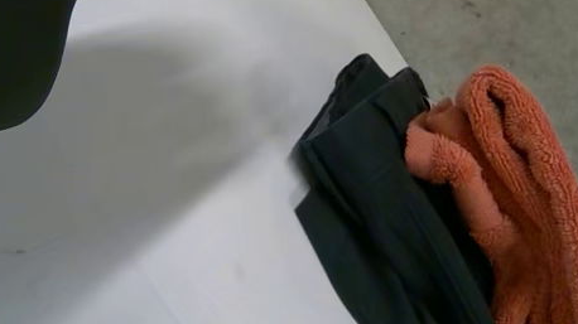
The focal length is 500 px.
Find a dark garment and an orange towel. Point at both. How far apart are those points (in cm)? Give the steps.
Dark garment: pixel (403, 262), depth: about 26.9 cm
Orange towel: pixel (490, 143), depth: about 26.1 cm
Gap across the image: about 7.9 cm
Depth gap = 26.9 - 26.1 = 0.8 cm
Distance = sqrt(gap across the image^2 + depth gap^2) = sqrt(7.9^2 + 0.8^2) = 7.9 cm
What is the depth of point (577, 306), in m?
0.24
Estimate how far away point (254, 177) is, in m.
0.26
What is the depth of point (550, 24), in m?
0.61
